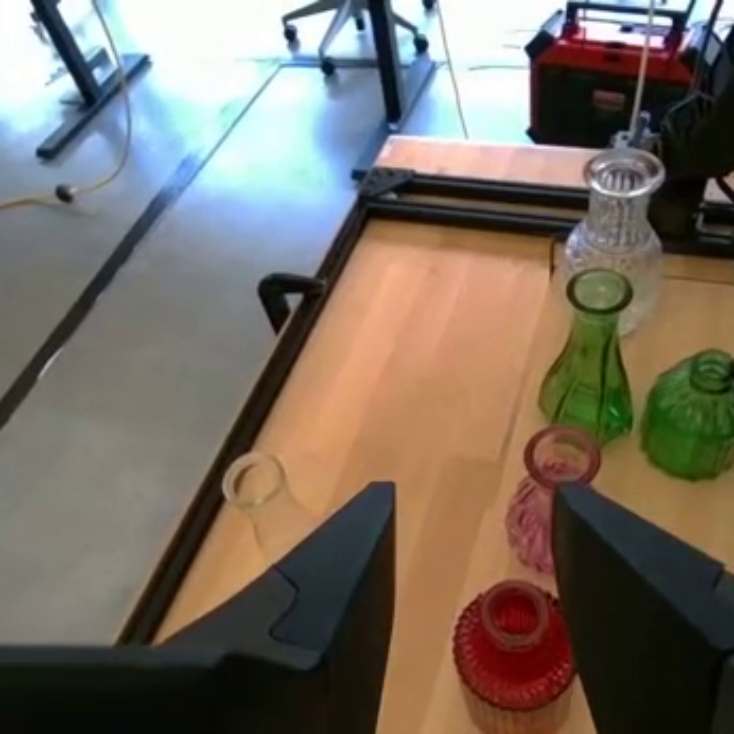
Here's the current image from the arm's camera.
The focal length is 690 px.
Check: the ribbed red vase seen at (512, 643) lies to the left of the end effector? (Y/N)
N
My fingers vs the pink translucent bottle-shaped vase seen at (558, 452): how far apart, left to right? Measure in centimetres.
Close to 6.6 cm right.
How far off is the pink translucent bottle-shaped vase seen at (558, 452) from whoever took this picture? Measure in centimetres.
Depth: 35.0 cm.
How far forward, along the gripper's axis, is the ribbed red vase seen at (512, 643) from the tips of the jaws? Measure in centimetres.
Approximately 14.4 cm.
